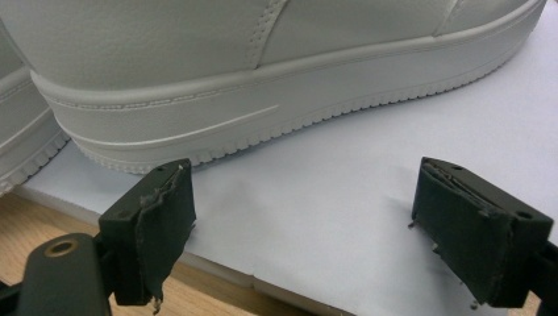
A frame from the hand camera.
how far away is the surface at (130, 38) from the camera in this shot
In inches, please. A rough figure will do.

Close to 3 inches.

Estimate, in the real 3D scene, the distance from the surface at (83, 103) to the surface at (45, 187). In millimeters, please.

About 58 millimeters apart.

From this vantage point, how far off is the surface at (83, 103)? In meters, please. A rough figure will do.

Approximately 0.09 meters.

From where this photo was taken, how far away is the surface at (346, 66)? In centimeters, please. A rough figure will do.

Roughly 11 centimeters from the viewpoint.

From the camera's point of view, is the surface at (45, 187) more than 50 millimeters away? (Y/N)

Y.

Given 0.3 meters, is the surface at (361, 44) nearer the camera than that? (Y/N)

Y.

